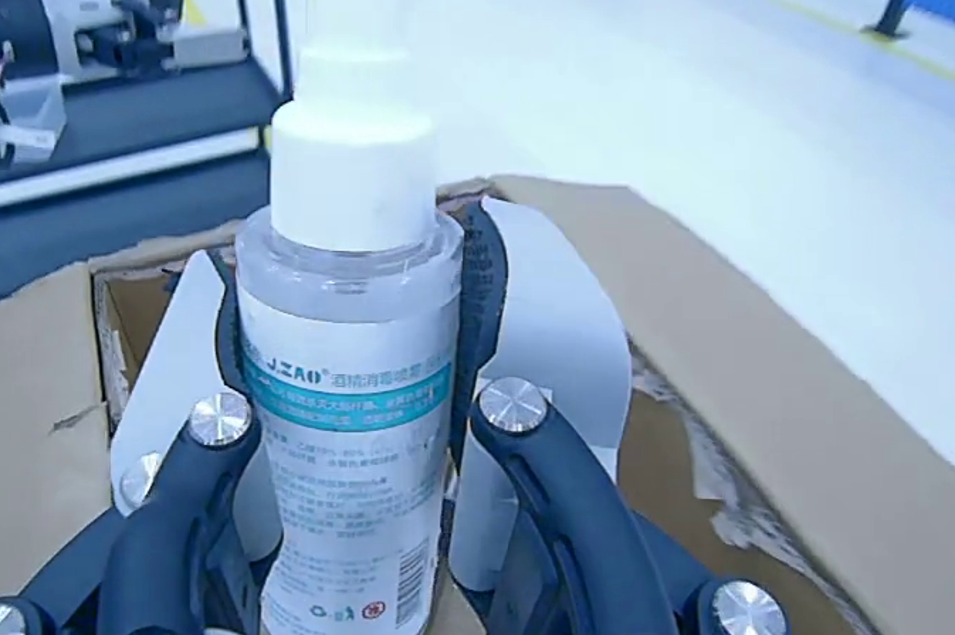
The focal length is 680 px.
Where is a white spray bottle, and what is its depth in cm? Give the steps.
Pixel: (352, 262)
Endpoints: (240, 306), (456, 315)
Apparent span = √((456 − 240)² + (315 − 306)²) = 216 px
Physical span ≈ 3.3 cm
Depth = focal length × physical span / apparent span = 680 × 3.3 / 216 = 10.4 cm
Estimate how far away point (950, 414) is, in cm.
128.9
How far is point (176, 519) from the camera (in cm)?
7.5
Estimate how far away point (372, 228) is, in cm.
10.0
